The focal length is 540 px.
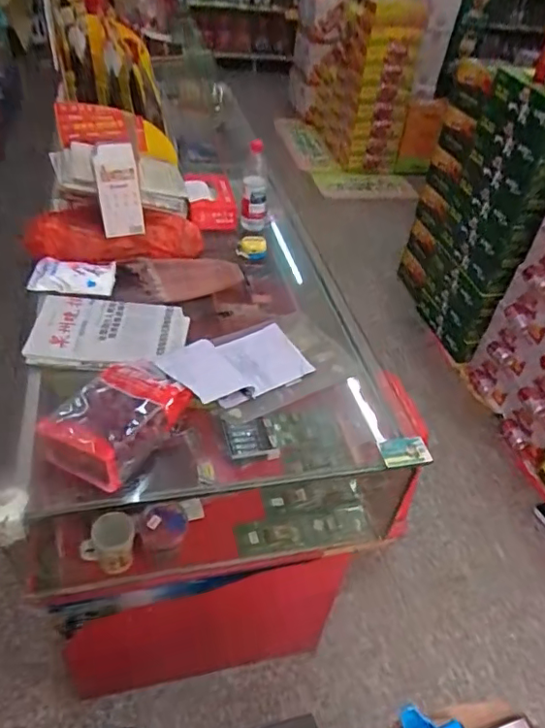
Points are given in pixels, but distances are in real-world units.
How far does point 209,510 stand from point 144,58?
138.2 cm

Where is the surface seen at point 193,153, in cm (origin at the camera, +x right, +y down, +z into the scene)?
(-28.8, -76.4, 196.9)

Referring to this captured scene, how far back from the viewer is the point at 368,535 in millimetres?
1081

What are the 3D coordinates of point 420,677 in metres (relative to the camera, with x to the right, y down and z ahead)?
(0.394, 0.833, 1.441)

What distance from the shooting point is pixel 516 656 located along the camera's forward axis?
147.5cm

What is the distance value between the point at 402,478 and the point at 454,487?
99.9 cm

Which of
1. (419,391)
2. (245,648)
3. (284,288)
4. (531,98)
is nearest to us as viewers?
(245,648)

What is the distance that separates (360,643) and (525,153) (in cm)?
161.7

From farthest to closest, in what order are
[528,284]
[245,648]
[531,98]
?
1. [528,284]
2. [531,98]
3. [245,648]

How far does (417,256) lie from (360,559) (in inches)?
57.78

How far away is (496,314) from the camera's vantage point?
211.0 centimetres

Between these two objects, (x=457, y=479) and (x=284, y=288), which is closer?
(x=284, y=288)

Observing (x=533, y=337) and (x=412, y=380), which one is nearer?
(x=533, y=337)

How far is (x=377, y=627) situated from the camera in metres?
1.506

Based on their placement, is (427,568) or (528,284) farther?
(528,284)

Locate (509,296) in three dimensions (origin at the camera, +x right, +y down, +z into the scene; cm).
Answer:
(88.2, -25.1, 201.2)

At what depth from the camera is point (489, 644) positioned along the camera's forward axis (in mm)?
1491

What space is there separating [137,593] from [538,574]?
1.300 metres

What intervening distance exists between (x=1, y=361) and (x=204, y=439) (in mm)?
1062

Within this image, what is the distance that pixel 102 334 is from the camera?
105.1cm

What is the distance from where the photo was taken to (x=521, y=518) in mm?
1813

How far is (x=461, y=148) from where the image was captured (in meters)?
2.018

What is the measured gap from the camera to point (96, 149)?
1179 millimetres
